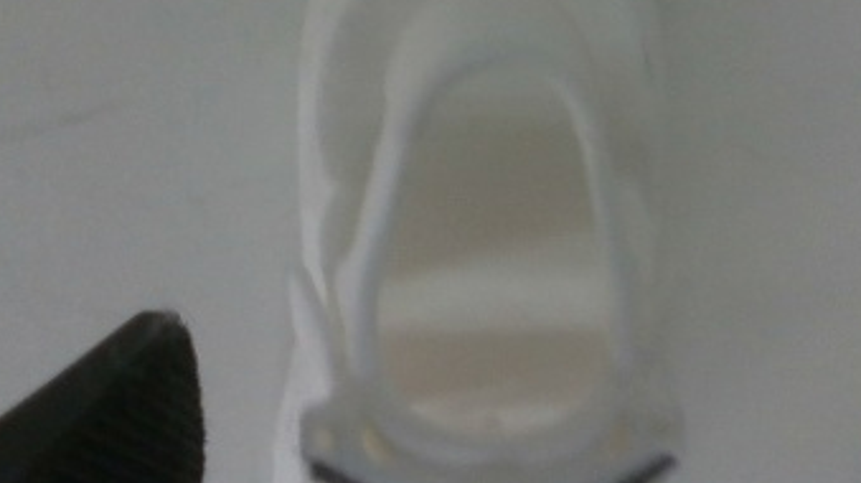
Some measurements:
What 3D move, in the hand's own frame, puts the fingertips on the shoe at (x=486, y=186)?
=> 0.3 inches to the left, then 0.1 inches up, then 1.7 inches forward
